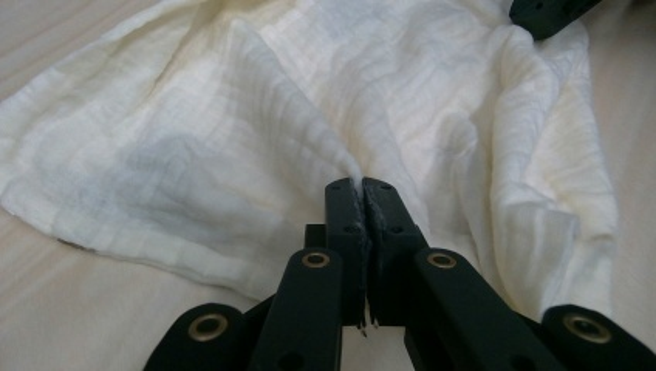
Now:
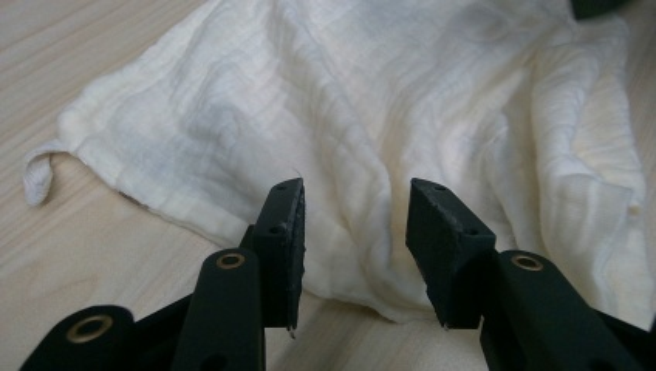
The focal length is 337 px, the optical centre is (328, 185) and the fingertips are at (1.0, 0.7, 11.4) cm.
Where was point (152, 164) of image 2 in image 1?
[91, 202]
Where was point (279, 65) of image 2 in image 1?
[225, 72]
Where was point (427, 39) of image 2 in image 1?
[391, 37]
